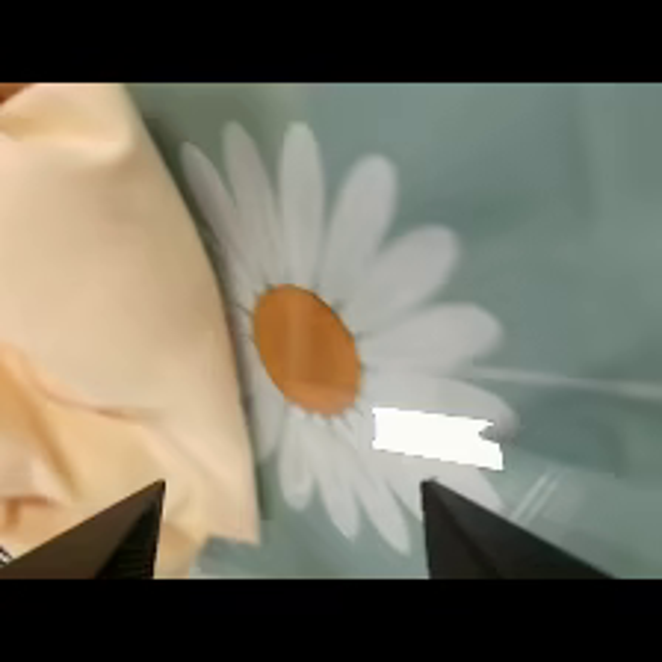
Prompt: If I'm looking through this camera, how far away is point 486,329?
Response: Roughly 157 mm.

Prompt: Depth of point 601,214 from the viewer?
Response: Roughly 128 mm.

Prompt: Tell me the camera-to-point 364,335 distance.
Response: Roughly 183 mm.

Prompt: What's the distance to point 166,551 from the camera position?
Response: Roughly 304 mm.

